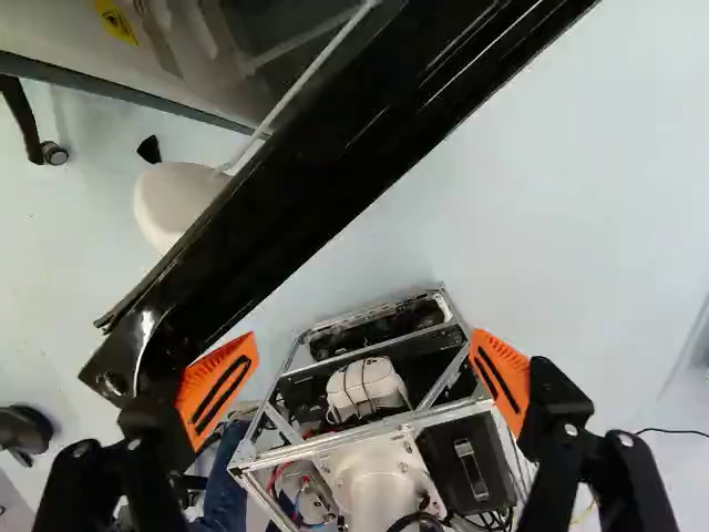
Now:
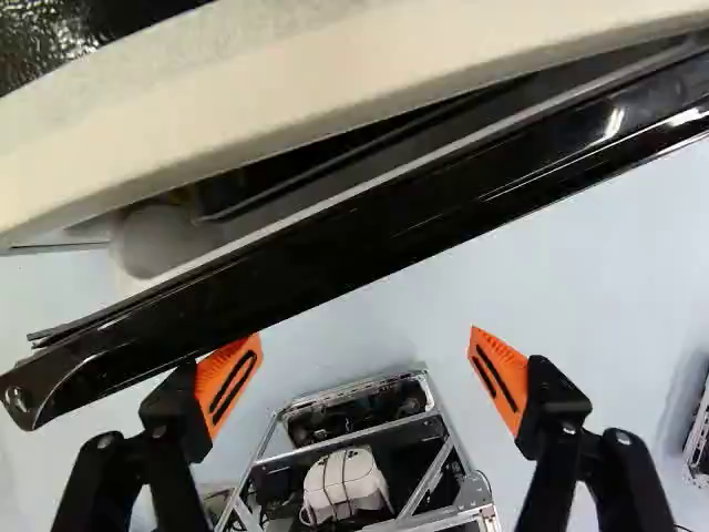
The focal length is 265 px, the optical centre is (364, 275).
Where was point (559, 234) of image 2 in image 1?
[600, 126]
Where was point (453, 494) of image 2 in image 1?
[471, 388]
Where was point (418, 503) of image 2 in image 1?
[436, 397]
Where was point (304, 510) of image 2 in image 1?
[329, 412]
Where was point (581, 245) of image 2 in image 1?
[623, 139]
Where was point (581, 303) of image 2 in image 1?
[617, 209]
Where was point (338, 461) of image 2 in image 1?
[357, 368]
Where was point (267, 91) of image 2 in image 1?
out of view
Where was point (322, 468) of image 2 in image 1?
[343, 374]
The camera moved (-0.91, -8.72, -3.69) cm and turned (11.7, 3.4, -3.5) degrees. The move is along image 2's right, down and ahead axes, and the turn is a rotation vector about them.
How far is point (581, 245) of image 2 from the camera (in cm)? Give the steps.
Match in image 1: (623, 139)
Lens distortion: too large to triangulate
Depth ≈ 92.7 cm
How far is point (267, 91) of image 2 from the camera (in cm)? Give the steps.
Match in image 1: out of view, so can't triangulate
Depth ≈ 10.1 cm
